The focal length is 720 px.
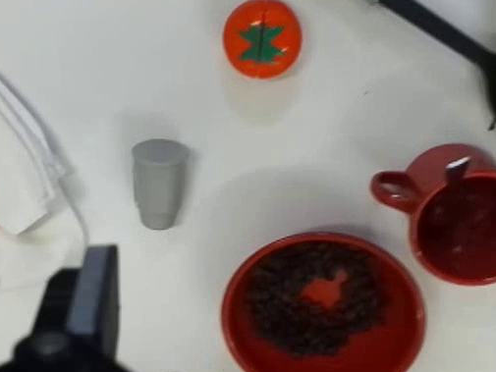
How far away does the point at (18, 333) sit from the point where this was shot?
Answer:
Around 69.3 cm.
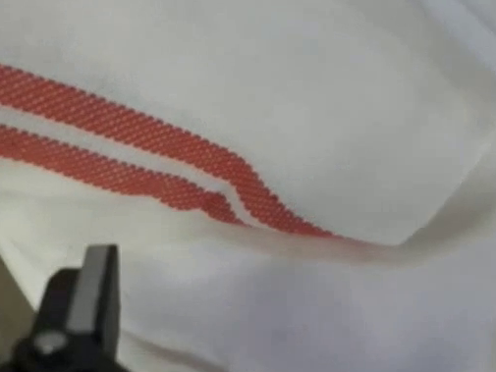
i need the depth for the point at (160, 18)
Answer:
Around 18.1 cm.
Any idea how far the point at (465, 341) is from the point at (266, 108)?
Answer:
Around 9.0 cm.
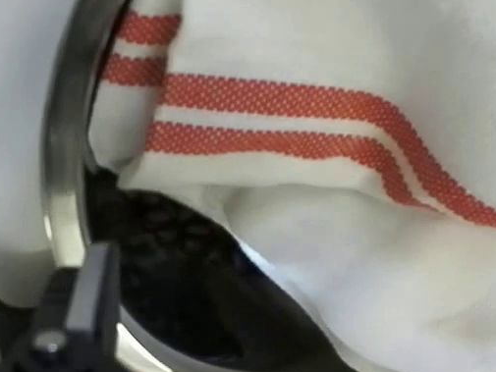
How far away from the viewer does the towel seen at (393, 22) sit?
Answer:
Around 19.1 cm.
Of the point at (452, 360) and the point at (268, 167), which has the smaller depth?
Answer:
The point at (268, 167).
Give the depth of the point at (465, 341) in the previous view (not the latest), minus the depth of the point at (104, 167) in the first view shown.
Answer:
-40.5 cm.
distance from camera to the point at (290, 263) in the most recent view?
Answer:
Around 24.0 cm.
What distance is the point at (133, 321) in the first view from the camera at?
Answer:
Around 67.9 cm.
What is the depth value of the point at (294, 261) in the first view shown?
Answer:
Around 60.8 cm.
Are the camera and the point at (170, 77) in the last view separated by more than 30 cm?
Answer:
No.
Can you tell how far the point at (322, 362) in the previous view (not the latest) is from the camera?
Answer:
Around 21.2 cm.
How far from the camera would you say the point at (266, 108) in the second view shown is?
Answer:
Around 18.8 cm.
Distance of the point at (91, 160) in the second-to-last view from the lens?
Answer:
Around 19.4 cm.
